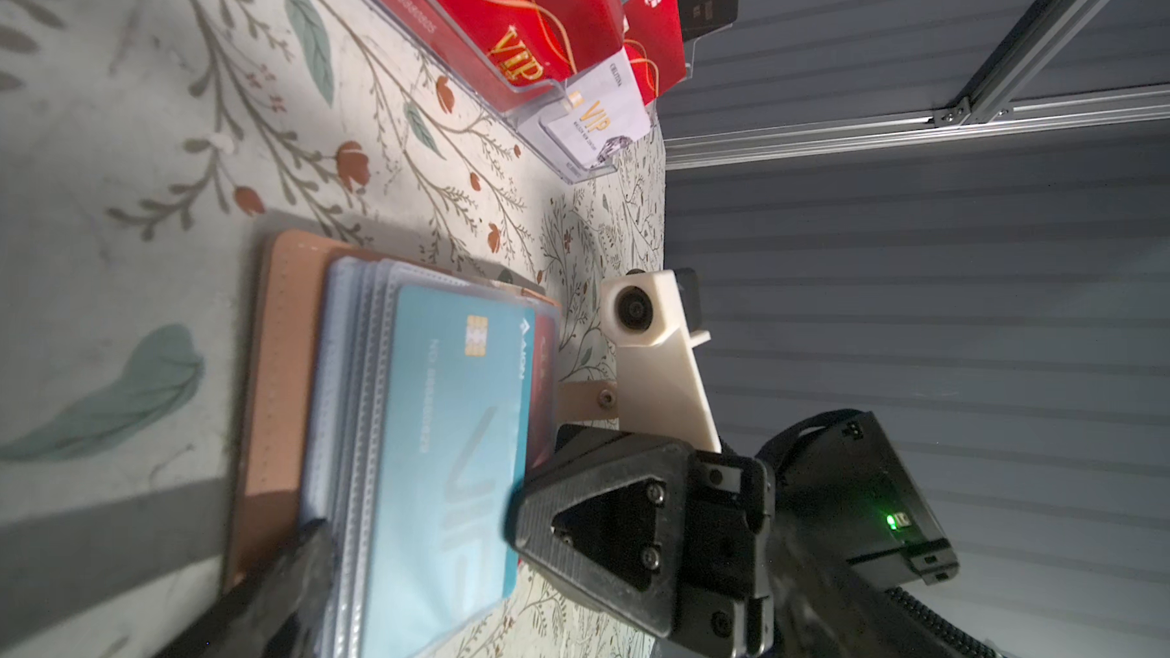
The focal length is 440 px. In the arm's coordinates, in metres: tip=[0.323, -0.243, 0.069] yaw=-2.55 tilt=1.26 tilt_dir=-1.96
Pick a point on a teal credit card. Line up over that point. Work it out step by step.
Teal credit card: at (463, 342)
Spot straight below the gripper: (407, 522)
Gap right in the picture ≈ 0.017 m
Gap up in the picture ≈ 0.040 m
Picture right, in the arm's axes = (cos(yaw), sin(yaw)) = (cos(-2.55), sin(-2.55)) = (-0.830, -0.558)
Picture up, in the arm's axes = (-sin(yaw), cos(yaw)) = (0.558, -0.830)
Move = gap right × picture right + gap up × picture up = 0.017 × (-0.830, -0.558) + 0.040 × (0.558, -0.830) = (0.008, -0.043) m
Target = tip + move = (0.323, -0.243) + (0.008, -0.043) = (0.331, -0.286) m
Distance to move = √(0.008² + (-0.043)²) = 0.044 m
Lined up already (within 0.02 m)? 0.044 ≥ 0.02, so no
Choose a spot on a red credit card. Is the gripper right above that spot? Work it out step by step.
Red credit card: at (653, 36)
Spot straight below the gripper: (407, 522)
Gap right in the picture ≈ 0.110 m
Gap up in the picture ≈ 0.174 m
Picture right, in the arm's axes = (cos(yaw), sin(yaw)) = (cos(-2.55), sin(-2.55)) = (-0.830, -0.558)
Picture up, in the arm's axes = (-sin(yaw), cos(yaw)) = (0.558, -0.830)
Move = gap right × picture right + gap up × picture up = 0.110 × (-0.830, -0.558) + 0.174 × (0.558, -0.830) = (0.006, -0.206) m
Target = tip + move = (0.323, -0.243) + (0.006, -0.206) = (0.329, -0.449) m
Distance to move = √(0.006² + (-0.206)²) = 0.206 m
Lined up (within 0.02 m)? 0.206 ≥ 0.02, so no
